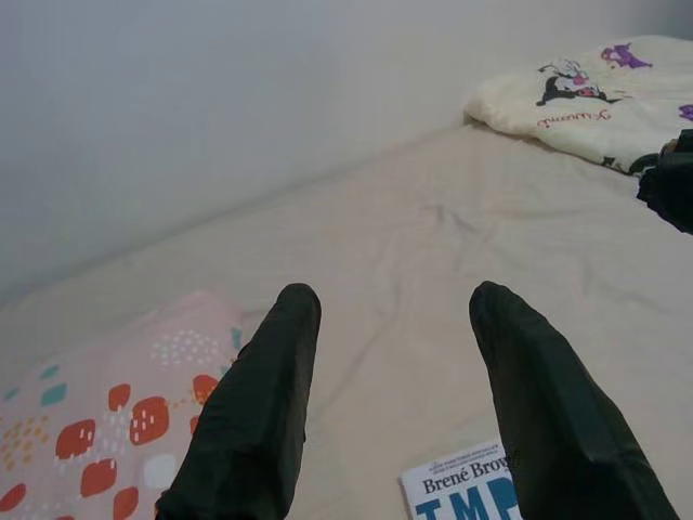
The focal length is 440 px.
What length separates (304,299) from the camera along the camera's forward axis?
95mm

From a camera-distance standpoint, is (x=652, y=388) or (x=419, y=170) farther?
(x=419, y=170)

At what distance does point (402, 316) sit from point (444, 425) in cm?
17.7

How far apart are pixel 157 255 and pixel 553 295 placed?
690 millimetres

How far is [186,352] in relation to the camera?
17.97 inches

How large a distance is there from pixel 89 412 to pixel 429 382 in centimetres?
36.0

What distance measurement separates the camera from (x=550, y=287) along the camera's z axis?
635 mm

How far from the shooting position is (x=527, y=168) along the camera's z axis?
0.89 meters

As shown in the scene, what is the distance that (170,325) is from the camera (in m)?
0.49

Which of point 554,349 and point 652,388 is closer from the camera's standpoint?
point 554,349

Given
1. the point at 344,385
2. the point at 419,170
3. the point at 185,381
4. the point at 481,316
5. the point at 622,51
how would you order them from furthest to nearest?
the point at 622,51 → the point at 419,170 → the point at 344,385 → the point at 185,381 → the point at 481,316

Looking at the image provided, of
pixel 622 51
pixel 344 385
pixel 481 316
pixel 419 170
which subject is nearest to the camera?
pixel 481 316

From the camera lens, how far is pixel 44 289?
81.2 cm

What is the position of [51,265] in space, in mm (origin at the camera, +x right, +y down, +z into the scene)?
(-556, 12, 814)

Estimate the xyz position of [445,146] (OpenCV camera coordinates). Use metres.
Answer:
(0.221, -0.262, 1.023)

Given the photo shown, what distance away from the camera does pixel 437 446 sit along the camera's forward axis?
1.543 feet

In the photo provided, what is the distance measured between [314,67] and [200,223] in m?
0.39

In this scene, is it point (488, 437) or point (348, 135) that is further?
point (348, 135)

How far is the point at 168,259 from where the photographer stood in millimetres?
821

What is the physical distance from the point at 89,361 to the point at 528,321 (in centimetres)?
49.0

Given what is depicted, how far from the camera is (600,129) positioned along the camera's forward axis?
0.88 meters

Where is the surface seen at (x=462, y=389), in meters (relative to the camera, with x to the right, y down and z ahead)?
(0.134, 0.154, 0.523)

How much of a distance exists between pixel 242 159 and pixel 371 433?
60.5 centimetres
